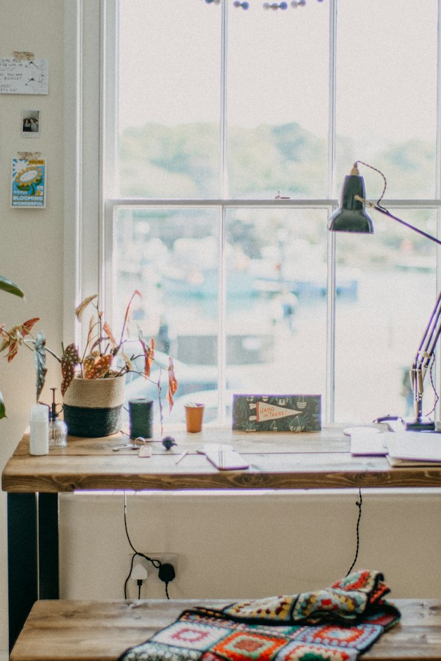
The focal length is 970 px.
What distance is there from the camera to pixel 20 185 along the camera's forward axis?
10.1 ft

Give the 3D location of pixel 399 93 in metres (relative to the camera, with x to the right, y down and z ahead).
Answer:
(0.58, -0.77, 3.18)

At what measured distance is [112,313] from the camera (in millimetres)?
3212

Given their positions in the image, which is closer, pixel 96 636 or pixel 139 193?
pixel 96 636

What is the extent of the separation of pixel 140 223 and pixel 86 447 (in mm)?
818

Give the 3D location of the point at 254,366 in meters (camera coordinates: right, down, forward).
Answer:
(0.11, 0.12, 3.22)

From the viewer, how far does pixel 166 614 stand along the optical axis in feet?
7.48

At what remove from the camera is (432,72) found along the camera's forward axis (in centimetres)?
317

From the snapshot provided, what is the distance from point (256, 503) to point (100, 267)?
915mm

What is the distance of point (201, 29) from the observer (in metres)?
3.18

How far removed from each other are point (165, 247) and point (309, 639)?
1512mm

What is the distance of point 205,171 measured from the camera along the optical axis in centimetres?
320

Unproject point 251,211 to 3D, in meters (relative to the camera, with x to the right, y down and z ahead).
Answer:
(0.10, -0.39, 3.20)

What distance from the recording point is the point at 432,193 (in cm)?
318

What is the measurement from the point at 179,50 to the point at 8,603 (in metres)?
1.79

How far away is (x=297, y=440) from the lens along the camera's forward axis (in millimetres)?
2862

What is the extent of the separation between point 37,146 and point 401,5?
1247mm

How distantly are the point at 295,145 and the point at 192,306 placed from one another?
2.04ft

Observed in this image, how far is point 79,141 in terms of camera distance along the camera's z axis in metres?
3.11

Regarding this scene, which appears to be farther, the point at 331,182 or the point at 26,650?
the point at 331,182

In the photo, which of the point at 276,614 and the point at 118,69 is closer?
the point at 276,614
